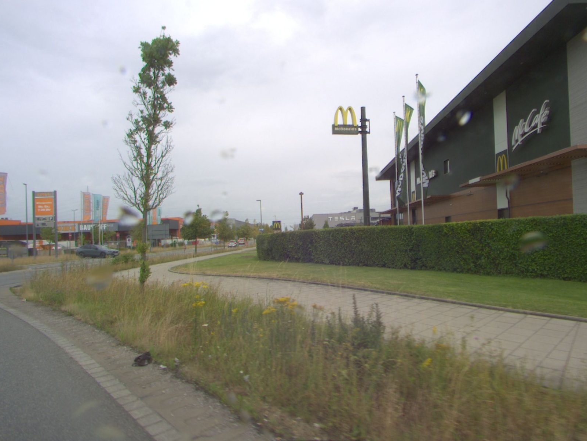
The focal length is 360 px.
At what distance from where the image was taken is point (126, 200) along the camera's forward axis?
8284 mm

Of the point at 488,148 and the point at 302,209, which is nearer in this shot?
the point at 488,148

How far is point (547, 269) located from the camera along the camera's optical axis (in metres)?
9.25

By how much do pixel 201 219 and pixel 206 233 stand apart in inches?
64.1

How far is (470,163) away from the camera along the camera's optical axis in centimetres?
2407

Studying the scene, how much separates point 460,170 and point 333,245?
50.0ft

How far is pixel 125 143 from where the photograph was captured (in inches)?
319

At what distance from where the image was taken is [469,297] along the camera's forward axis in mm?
7388

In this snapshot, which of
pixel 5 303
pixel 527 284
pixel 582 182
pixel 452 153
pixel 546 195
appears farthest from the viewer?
pixel 452 153

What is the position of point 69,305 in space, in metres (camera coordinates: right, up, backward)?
(-4.84, -1.78, -8.10)

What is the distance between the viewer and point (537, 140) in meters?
16.6

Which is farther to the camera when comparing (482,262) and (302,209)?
(302,209)

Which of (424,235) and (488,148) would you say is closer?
(424,235)

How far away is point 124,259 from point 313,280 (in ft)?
55.5

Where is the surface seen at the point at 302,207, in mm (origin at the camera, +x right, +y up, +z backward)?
(1007, 1303, -37662)

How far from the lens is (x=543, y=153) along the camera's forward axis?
1621 centimetres

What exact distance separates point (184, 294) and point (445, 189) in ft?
85.5

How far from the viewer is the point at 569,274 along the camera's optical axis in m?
8.84

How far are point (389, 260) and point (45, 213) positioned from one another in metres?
40.8

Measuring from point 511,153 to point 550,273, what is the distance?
39.7 feet

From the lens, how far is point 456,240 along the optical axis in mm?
11251

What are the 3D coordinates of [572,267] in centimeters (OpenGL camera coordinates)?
(714, -116, -877)

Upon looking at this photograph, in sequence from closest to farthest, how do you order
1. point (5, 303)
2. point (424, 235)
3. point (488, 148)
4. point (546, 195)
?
point (5, 303) → point (424, 235) → point (546, 195) → point (488, 148)
